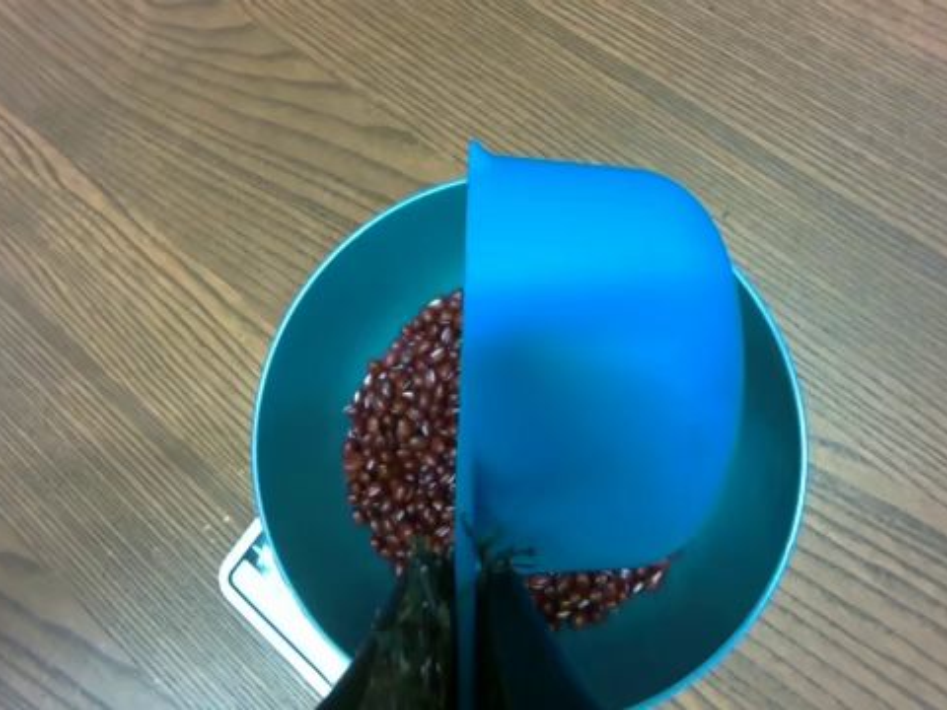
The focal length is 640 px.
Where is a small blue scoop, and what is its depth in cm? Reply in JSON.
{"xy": [602, 324], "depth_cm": 9.9}
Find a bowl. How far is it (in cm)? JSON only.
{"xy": [671, 632], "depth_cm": 20.2}
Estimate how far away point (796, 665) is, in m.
0.266
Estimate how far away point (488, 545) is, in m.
0.099
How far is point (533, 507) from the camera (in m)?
0.100
